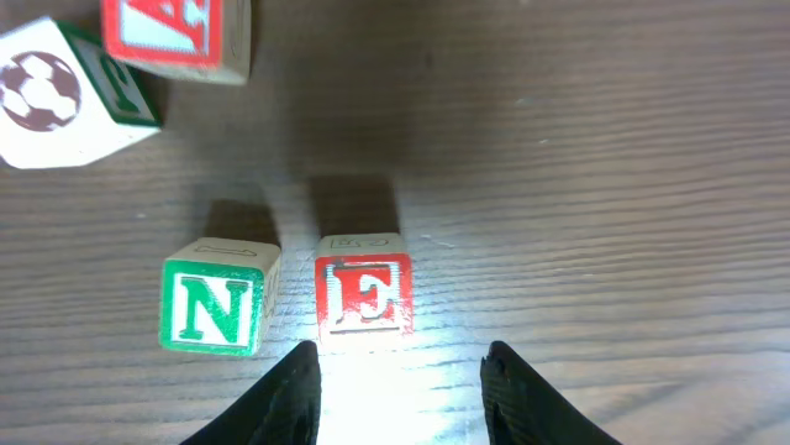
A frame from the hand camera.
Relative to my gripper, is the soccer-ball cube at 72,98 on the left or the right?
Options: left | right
left

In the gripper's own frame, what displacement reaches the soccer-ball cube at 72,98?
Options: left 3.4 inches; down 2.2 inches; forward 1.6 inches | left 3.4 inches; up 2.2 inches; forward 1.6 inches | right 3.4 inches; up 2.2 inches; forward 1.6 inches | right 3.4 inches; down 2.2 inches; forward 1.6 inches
left 3.4 inches; up 2.2 inches; forward 1.6 inches

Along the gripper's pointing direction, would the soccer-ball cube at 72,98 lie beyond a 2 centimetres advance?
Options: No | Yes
Yes

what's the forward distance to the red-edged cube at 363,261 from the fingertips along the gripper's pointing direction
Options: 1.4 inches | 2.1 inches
1.4 inches

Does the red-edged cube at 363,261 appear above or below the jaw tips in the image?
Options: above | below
above

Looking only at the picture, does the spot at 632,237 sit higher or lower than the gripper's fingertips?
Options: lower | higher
higher

